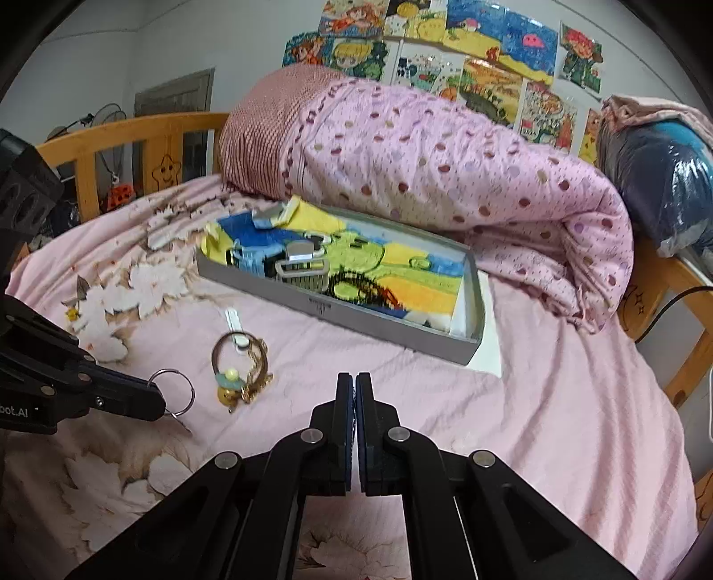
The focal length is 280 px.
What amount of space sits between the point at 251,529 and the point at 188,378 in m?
0.192

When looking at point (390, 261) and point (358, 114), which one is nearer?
point (390, 261)

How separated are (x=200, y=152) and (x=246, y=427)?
1711mm

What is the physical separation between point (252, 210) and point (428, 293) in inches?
15.48

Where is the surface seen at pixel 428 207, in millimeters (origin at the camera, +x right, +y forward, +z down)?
(122, 402, -164)

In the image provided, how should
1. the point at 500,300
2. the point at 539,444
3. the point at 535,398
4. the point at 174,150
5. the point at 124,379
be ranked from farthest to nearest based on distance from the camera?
the point at 174,150
the point at 500,300
the point at 535,398
the point at 539,444
the point at 124,379

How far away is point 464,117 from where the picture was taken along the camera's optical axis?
40.9 centimetres

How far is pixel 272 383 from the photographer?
8.32 inches

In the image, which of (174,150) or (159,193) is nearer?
(159,193)

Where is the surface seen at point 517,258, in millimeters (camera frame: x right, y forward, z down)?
(291, 412, -91)

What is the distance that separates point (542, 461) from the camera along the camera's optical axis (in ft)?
0.527

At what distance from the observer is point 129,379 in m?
0.107

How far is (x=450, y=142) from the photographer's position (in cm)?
36.9

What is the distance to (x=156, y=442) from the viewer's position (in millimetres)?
144

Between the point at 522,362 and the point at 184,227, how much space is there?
546 mm

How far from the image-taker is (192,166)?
4.353 feet

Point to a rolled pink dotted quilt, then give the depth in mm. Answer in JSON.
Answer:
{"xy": [445, 178], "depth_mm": 364}

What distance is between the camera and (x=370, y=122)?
1.396 ft
